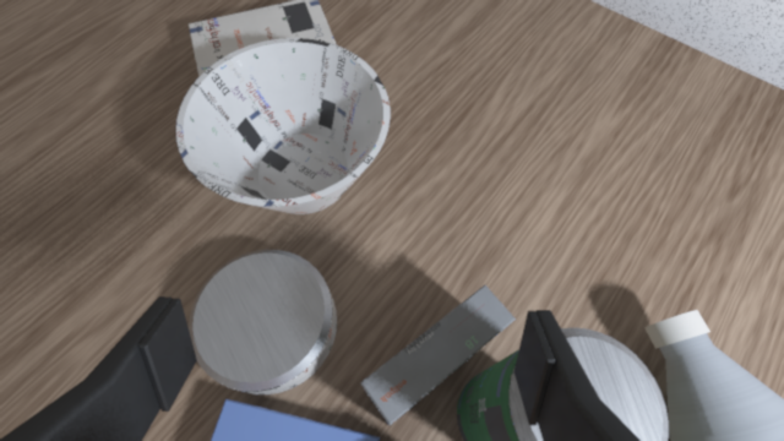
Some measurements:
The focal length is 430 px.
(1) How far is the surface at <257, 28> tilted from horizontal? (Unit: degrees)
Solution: 0 degrees.
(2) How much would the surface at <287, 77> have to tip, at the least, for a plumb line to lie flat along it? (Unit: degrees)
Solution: 23 degrees.
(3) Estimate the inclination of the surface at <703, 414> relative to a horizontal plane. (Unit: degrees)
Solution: 57 degrees.
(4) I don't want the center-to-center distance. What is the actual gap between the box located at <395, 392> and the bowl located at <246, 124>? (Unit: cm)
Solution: 9.4 centimetres.
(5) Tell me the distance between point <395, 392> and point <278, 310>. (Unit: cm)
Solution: 8.6 centimetres.
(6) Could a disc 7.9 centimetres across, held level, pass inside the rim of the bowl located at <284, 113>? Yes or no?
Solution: Yes.
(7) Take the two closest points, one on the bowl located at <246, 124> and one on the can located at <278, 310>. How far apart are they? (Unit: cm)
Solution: 2.6 centimetres.
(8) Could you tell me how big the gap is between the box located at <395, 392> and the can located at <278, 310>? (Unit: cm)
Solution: 3.2 centimetres.
